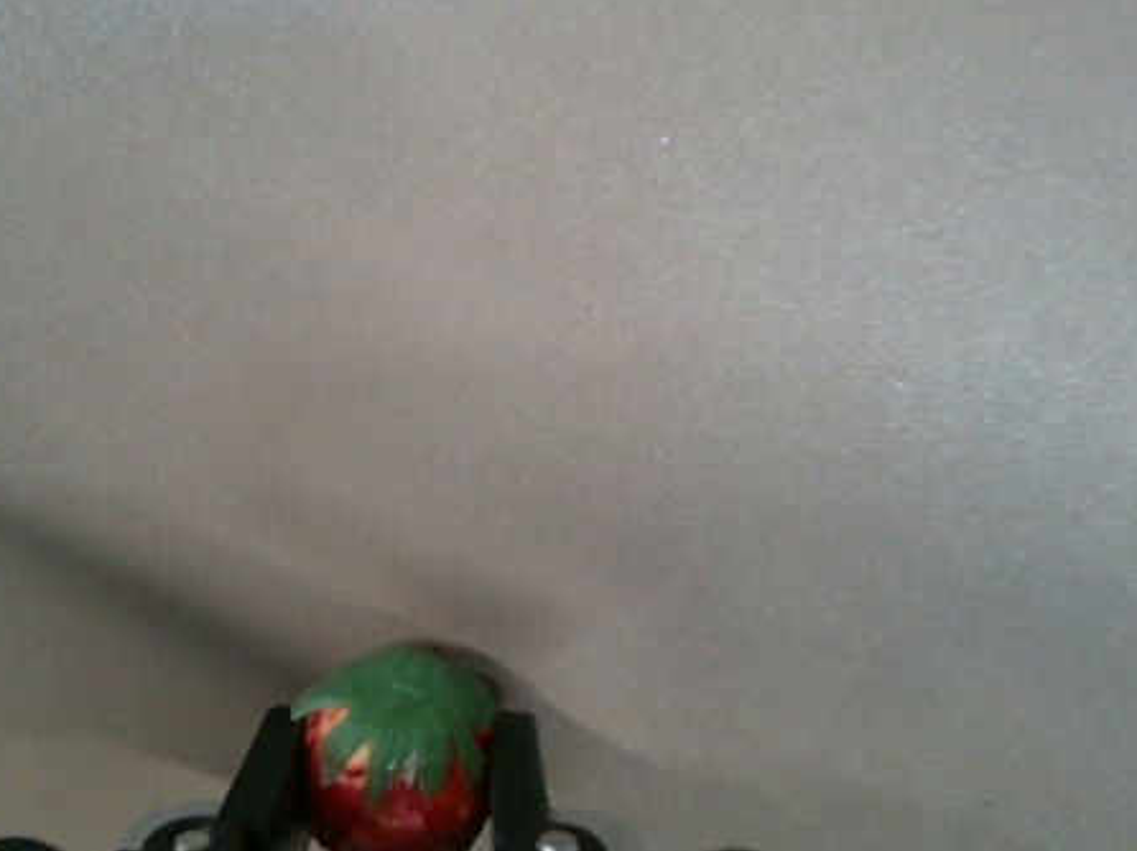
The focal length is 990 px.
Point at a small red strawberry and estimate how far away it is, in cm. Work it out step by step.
Position in the image: (396, 760)
Edge pixels: (305, 750), (487, 772)
Apparent size = √((487 - 305)² + (772 - 750)²) = 183 px
Physical size ≈ 2.7 cm
Distance = focal length · physical size / apparent size = 990 · 2.7 / 183 = 14.6 cm
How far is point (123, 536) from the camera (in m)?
0.153
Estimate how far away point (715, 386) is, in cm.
14.6
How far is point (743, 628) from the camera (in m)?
0.155
